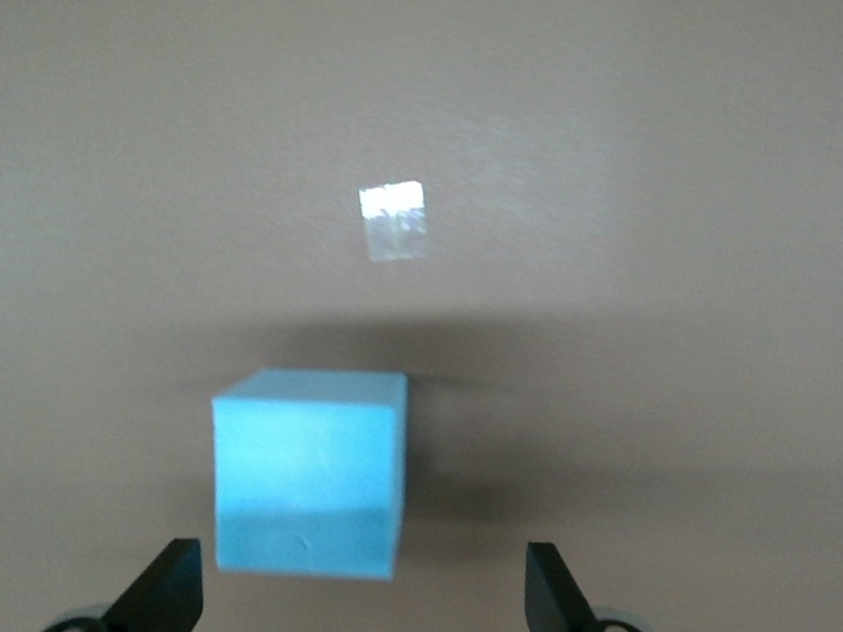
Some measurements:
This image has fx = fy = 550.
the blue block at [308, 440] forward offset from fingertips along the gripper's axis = 32 millimetres
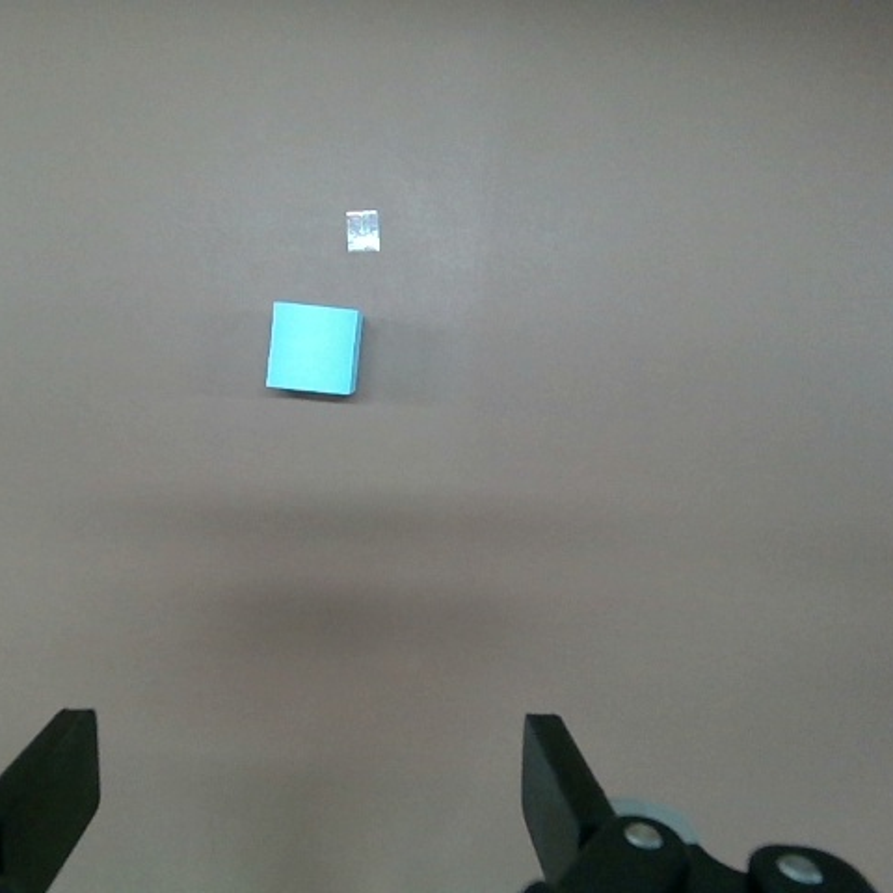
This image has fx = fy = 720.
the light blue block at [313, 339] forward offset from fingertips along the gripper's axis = 384 millimetres
